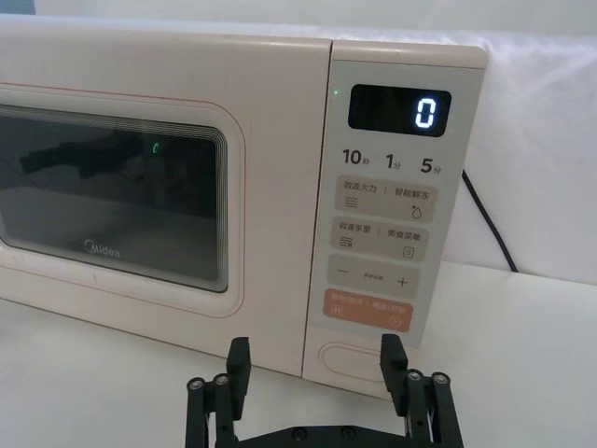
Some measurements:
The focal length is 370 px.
(1) How far is the orange key located at column 369, row 308 from the spot at pixel column 295, row 252? I need it in millimetres.
Solution: 63
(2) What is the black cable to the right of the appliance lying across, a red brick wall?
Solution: There is no red brick wall; the black cable runs in front of a white background.
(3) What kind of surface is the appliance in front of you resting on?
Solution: A plain white surface
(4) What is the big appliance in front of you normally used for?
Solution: Heating food
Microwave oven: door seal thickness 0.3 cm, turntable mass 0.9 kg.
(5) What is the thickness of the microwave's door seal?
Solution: The microwave's door seal is 0.3 cm thick.
